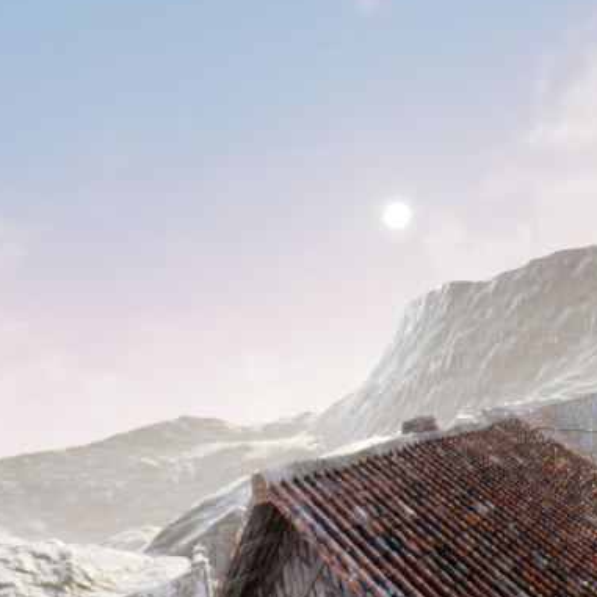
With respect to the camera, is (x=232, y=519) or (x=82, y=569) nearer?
(x=82, y=569)

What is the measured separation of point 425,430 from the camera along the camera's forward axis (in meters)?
9.41

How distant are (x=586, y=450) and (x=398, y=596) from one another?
100 ft

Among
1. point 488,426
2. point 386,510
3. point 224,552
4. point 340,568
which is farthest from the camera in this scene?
point 224,552

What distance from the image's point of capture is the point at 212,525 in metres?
37.2

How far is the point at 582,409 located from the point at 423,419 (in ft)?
91.7

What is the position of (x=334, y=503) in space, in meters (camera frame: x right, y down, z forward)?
(0.45, 2.31, 5.92)

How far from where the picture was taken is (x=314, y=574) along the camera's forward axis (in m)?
6.09

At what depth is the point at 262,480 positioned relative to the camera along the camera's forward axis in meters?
5.88

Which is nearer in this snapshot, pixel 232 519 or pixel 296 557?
pixel 296 557

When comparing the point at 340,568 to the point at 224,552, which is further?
the point at 224,552

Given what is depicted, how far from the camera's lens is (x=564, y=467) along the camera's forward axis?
31.0 feet

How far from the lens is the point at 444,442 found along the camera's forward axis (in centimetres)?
860

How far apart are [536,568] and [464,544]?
3.19 ft

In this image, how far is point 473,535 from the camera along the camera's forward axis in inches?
247

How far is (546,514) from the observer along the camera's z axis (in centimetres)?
740

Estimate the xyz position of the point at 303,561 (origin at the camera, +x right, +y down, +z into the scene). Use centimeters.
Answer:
(10, 309, 626)

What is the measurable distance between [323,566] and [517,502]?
10.9ft

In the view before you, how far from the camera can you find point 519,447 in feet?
31.8

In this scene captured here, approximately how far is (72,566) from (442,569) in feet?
98.4

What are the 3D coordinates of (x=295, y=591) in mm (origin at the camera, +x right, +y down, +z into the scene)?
(13, 3447, 6313)

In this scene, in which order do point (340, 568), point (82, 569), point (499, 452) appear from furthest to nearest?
point (82, 569) → point (499, 452) → point (340, 568)

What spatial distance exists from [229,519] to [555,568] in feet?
109
